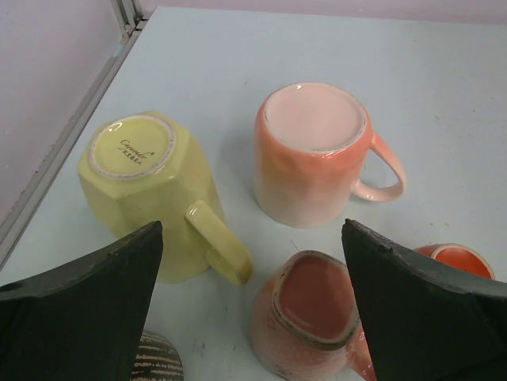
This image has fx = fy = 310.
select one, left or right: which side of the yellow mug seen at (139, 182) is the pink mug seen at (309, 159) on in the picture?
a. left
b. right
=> b
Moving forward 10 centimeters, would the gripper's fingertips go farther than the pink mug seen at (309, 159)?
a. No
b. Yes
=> b
